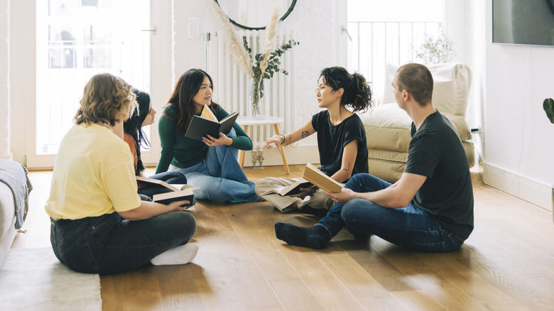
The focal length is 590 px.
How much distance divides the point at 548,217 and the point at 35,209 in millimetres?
3091

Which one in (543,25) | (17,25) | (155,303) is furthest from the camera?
(17,25)

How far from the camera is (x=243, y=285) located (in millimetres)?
2414

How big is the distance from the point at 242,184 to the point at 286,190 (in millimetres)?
736

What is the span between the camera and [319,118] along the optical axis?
11.7 ft

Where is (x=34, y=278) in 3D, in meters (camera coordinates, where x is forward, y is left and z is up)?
(2.42, 0.99, -0.50)

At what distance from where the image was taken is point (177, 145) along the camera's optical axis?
383 cm

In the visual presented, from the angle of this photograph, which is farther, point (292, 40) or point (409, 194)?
point (292, 40)

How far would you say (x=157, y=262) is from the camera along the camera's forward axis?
2.61 m

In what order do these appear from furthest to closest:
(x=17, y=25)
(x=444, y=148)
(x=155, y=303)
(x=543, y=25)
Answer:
(x=17, y=25)
(x=543, y=25)
(x=444, y=148)
(x=155, y=303)

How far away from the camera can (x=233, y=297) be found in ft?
7.52

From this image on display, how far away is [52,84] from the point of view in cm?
503

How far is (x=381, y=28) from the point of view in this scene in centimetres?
548

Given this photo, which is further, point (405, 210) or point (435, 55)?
point (435, 55)

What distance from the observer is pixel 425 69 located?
2.68 meters

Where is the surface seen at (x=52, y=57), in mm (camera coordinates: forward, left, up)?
(4984, 1899, 825)

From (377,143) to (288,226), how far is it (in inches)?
67.9

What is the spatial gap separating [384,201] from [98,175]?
4.12ft

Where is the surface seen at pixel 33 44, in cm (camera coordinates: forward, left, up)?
(489, 202, 92)

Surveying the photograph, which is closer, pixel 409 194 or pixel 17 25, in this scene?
pixel 409 194

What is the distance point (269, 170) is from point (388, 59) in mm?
1572

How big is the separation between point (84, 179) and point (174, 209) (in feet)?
1.43

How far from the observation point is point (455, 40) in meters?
5.38
